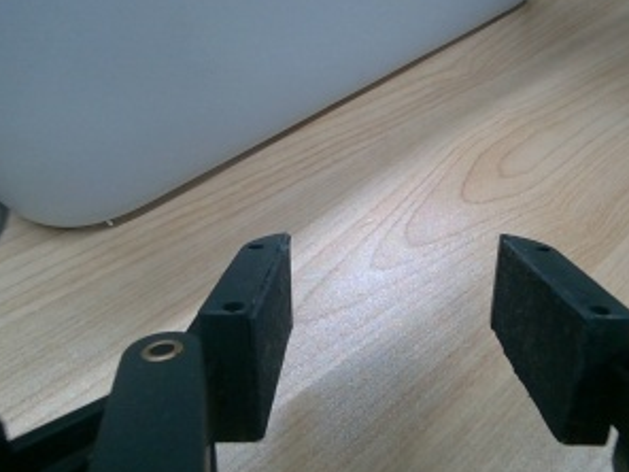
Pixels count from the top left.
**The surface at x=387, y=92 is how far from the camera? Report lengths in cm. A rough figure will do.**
Roughly 21 cm.

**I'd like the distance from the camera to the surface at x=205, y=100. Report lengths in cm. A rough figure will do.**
Close to 15 cm.

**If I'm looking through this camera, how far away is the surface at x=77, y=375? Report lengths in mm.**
Its depth is about 122 mm.

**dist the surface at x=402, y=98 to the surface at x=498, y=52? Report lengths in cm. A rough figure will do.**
Straight line: 7 cm.

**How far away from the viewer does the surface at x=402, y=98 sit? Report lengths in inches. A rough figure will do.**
Around 8 in.

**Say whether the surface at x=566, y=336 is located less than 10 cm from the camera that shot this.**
Yes.

